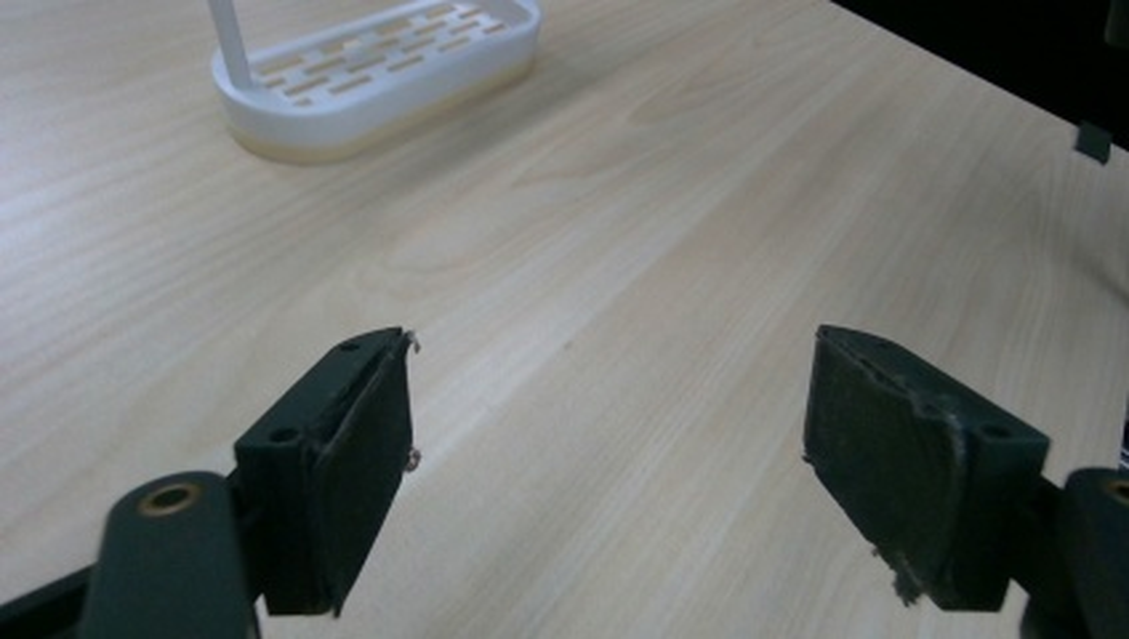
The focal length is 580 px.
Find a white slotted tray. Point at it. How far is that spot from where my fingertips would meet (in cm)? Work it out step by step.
Where the fingertips would meet: at (613, 358), depth ≈ 11.4 cm
White slotted tray: at (318, 91), depth ≈ 25.0 cm
Ahead = object depth − fingertip depth = 25.0 − 11.4 = 13.6 cm
Right of the fingertips ≈ -11.7 cm
Down from the fingertips ≈ -10.7 cm
Distance = √(ahead² + right² + down²) = √(13.6² + (-11.7)² + (-10.7)²) = 20.9 cm
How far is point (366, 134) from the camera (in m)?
0.243
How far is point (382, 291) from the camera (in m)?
0.208
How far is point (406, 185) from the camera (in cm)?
24.3
